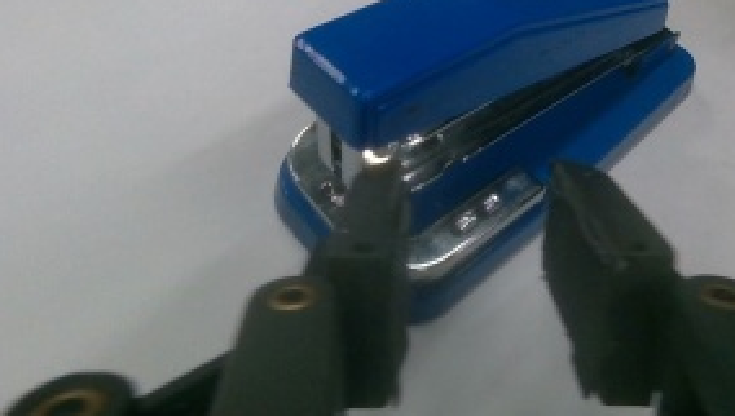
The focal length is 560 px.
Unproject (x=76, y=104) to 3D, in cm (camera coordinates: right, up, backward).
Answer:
(-8.6, 3.1, -17.3)

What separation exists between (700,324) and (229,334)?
9.9cm

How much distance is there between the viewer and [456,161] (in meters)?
0.130

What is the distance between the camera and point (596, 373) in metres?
0.075

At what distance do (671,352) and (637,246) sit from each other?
0.55 inches

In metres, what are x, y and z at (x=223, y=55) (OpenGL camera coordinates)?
(-0.046, 0.050, -0.186)

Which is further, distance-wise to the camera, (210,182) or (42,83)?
(42,83)

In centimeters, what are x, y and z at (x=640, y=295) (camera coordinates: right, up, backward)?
(3.5, -1.1, -6.9)

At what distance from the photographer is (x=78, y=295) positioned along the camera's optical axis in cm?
13.8

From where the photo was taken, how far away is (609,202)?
0.084m

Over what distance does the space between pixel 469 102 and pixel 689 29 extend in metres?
0.135

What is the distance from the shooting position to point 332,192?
0.390 ft

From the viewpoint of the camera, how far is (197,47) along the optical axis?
188 millimetres

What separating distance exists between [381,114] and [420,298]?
48 millimetres

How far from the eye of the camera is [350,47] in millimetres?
101

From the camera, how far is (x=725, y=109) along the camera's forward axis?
0.169 m

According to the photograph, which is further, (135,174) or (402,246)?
(135,174)

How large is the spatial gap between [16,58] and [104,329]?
105 mm

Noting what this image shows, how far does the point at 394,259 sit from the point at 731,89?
161mm

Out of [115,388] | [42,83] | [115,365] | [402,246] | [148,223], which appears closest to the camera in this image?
[115,388]

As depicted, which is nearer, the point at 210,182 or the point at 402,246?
the point at 402,246

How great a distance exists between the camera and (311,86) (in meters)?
0.092

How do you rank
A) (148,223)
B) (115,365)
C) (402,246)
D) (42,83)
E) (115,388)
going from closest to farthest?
1. (115,388)
2. (402,246)
3. (115,365)
4. (148,223)
5. (42,83)
